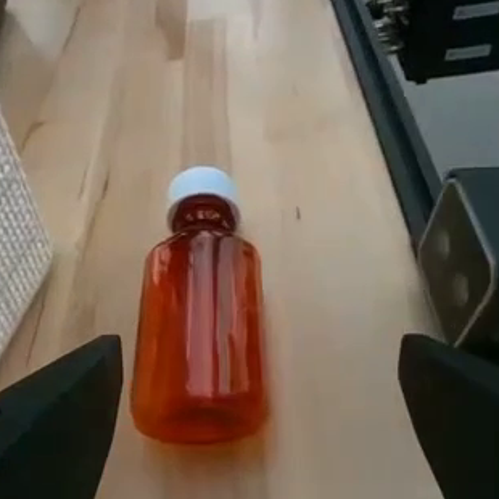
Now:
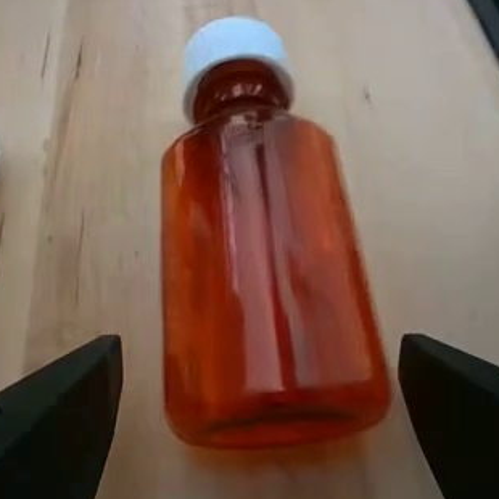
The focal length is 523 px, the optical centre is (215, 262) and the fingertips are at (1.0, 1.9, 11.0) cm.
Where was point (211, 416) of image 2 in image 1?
[161, 412]
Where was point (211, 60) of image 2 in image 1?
[185, 194]
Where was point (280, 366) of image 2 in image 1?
[211, 383]
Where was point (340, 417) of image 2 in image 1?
[241, 421]
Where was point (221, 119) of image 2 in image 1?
[187, 233]
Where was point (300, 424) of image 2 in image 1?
[217, 424]
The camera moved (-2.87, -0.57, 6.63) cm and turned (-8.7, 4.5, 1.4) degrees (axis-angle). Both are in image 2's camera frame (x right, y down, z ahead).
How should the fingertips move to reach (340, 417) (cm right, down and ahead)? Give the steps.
In image 1: (241, 421)
Lens distortion: small
With the camera's turn undone = (241, 421) rotated by (8.7, -4.5, -1.4) degrees = (202, 337)
Shift in x = 202 - 340 = -138 px
Pixels from centre = 202 - 215 = -13 px
Depth = (focal length * move right - pixels from centre * move ahead) / shift = (523 * (-2.87) - (-13) * 6.63) / (-138) = (-1501.01 - (-86.19)) / (-138) = -1414.82 / (-138) = 10.3 cm
Right of the camera = (x - centre x) * depth / focal length = (340 - 215) * 10.3 / 523 = 2.5 cm
Down from the camera = (y - centre y) * depth / focal length = (417 - 262) * 10.3 / 523 = 3.1 cm
From the fingertips = (right, down, depth) - fingertips = (2.5, 3.1, 10.3) - (1.0, 1.9, 11.0) = (1.5, 1.2, -0.7) cm
Is that point where the fingertips would close? yes
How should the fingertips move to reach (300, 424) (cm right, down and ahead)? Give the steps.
In image 1: (217, 424)
Lens distortion: small
With the camera's turn undone = (217, 424) rotated by (8.7, -4.5, -1.4) degrees = (179, 341)
Shift in x = 179 - 300 = -121 px
Pixels from centre = 179 - 215 = -36 px
Depth = (focal length * move right - pixels from centre * move ahead) / shift = (523 * (-2.87) - (-36) * 6.63) / (-121) = (-1501.01 - (-238.68)) / (-121) = -1262.33 / (-121) = 10.4 cm
Right of the camera = (x - centre x) * depth / focal length = (300 - 215) * 10.4 / 523 = 1.7 cm
Down from the camera = (y - centre y) * depth / focal length = (424 - 262) * 10.4 / 523 = 3.2 cm
From the fingertips = (right, down, depth) - fingertips = (1.7, 3.2, 10.4) - (1.0, 1.9, 11.0) = (0.7, 1.3, -0.6) cm
Is that point where the fingertips would close? maybe
